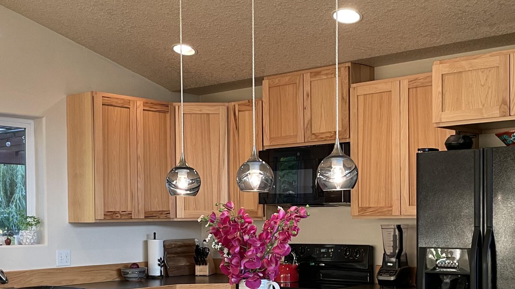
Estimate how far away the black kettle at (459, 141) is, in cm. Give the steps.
Edges: (444, 141), (476, 139)
True span ≈ 17.7 cm
Span in pixels = √((476 - 444)² + (141 - 139)²) = 32 px
Focal length ≈ 750 px
Distance = focal length × true span / span in pixels = 750 × 17.7 / 32 = 414.8 cm
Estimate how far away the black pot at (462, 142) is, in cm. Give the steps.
Edges: (444, 142), (474, 141)
True span ≈ 16.8 cm
Span in pixels = √((474 - 444)² + (142 - 141)²) = 30 px
Distance = focal length × true span / span in pixels = 750 × 16.8 / 30 = 420.0 cm
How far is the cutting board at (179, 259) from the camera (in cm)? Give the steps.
Edges: (179, 238), (179, 275)
True span ≈ 30.3 cm
Span in pixels = 275 - 238 = 37 px
Distance = focal length × true span / span in pixels = 750 × 30.3 / 37 = 614.2 cm
